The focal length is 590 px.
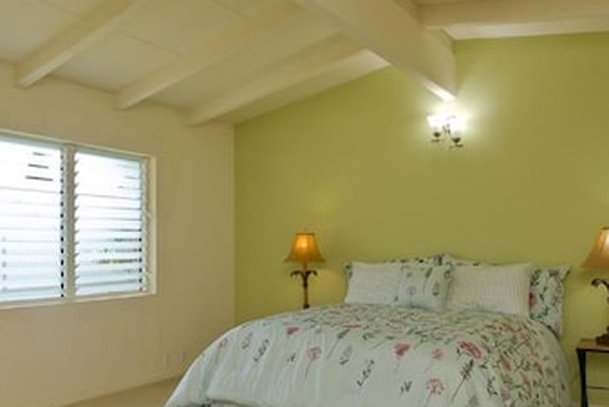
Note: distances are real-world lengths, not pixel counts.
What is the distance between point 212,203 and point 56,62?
2185mm

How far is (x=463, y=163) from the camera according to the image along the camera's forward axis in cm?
465

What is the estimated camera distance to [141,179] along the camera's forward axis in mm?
4884

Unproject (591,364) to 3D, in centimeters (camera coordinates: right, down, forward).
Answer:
(192, 109, 410)

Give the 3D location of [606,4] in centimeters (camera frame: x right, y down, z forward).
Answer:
(165, -109, 354)

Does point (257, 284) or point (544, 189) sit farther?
point (257, 284)

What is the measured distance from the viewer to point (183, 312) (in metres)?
5.11

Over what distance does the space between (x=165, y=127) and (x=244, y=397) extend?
2.73 meters

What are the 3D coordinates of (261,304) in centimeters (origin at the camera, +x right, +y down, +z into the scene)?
(-42, 96, 552)

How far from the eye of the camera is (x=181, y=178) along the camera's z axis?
5.15 m

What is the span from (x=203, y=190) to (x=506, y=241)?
2598mm

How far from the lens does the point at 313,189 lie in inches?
209

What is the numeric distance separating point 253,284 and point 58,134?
7.57 feet

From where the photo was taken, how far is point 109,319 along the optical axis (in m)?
4.43

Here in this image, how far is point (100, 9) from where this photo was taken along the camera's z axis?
3311mm

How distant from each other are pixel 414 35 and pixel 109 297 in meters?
2.89

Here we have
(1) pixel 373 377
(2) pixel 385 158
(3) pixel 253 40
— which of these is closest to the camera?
(1) pixel 373 377

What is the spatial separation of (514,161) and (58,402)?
3684 mm

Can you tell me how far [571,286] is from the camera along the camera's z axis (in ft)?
13.8

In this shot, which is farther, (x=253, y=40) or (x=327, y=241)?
(x=327, y=241)

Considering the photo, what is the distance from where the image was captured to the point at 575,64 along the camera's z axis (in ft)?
14.1

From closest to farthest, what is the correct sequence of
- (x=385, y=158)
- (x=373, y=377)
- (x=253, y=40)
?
1. (x=373, y=377)
2. (x=253, y=40)
3. (x=385, y=158)

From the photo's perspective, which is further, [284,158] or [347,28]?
[284,158]
